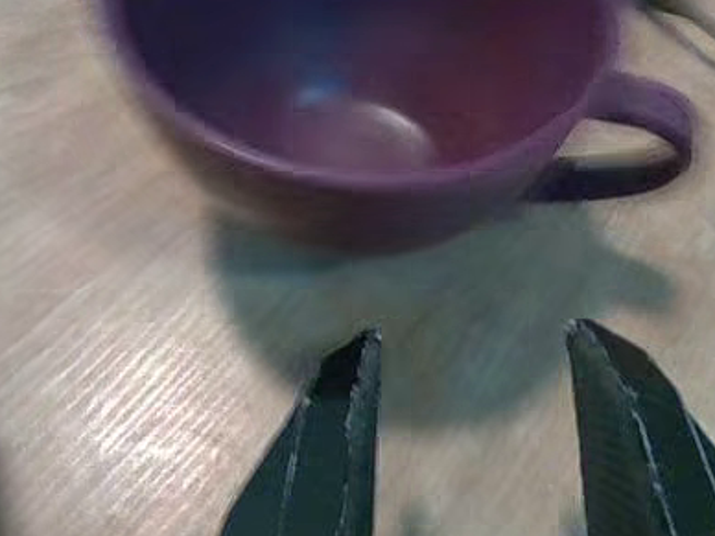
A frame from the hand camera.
[request] Depth reading at the point at <562, 67>?
[1] 24 centimeters
[2] 16 centimeters
[reply] 2
[request] How big is the depth gap between the point at <524, 256> and the point at <80, 531>?
[1] 4 centimeters
[2] 6 centimeters
[reply] 1
[request] whether the point at <656, 192> is farther from the viewer than the point at <402, 406>
[1] Yes
[2] No
[reply] 1
[request] Depth reading at the point at <52, 290>?
[1] 36 centimeters
[2] 153 centimeters
[3] 74 centimeters
[4] 17 centimeters
[reply] 4
[request] The point at <155, 520> is how far from the camera?
[1] 7 centimeters
[2] 15 centimeters
[reply] 2
